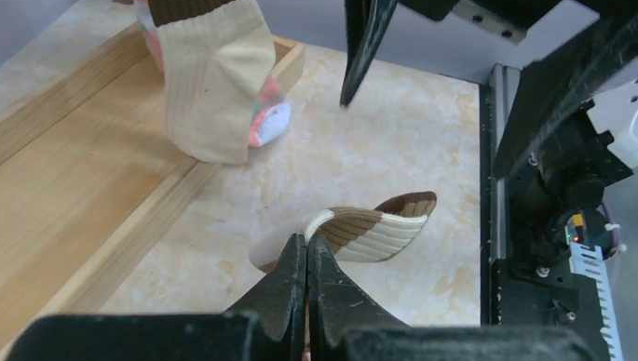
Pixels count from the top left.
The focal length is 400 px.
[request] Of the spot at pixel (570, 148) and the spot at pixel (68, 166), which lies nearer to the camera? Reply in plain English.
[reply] The spot at pixel (570, 148) is closest.
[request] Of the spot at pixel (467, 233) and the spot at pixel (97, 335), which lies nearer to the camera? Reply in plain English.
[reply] The spot at pixel (97, 335) is closest.
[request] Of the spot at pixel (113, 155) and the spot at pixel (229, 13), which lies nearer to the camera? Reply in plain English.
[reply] The spot at pixel (229, 13) is closest.
